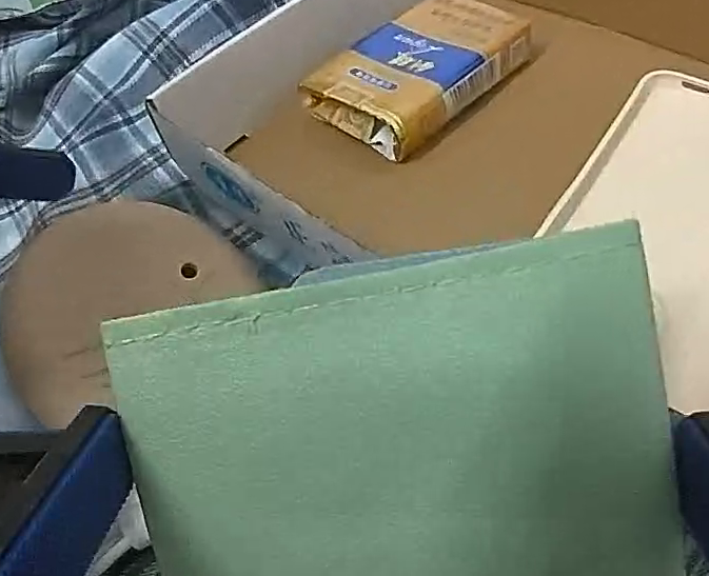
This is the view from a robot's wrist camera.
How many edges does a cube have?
A cube has 12 edges.

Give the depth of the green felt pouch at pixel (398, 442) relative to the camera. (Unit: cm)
about 10.4 cm

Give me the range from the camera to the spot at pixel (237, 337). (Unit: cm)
about 10.7 cm

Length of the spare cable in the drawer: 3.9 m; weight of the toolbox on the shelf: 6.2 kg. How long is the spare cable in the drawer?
The spare cable in the drawer is 3.9 m long.

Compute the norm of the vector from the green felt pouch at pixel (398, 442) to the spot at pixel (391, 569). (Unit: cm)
about 2.3 cm

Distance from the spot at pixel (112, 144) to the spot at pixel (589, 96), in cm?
about 21.6 cm

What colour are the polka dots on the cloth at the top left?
The cloth has no polka dots; it has a plaid pattern.

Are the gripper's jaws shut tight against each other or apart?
The jaws are apart, with the green stitched item between them.

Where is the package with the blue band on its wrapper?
It is lying inside the open cardboard box.

